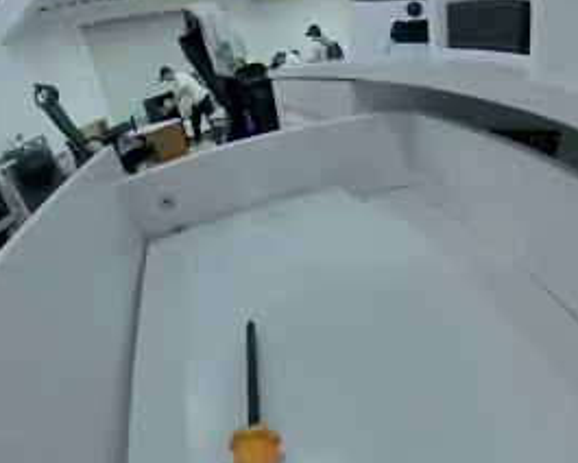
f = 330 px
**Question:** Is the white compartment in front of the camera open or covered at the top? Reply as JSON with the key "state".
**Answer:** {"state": "open"}

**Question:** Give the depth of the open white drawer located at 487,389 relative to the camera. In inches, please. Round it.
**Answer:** 5 inches, roughly.

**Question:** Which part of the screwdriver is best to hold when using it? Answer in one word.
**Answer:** Handle

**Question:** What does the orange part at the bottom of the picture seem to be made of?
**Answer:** It looks like it is made of plastic.

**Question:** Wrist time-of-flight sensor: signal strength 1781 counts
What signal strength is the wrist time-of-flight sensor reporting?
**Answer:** The wrist time-of-flight sensor is reporting a signal strength of 1781 counts.

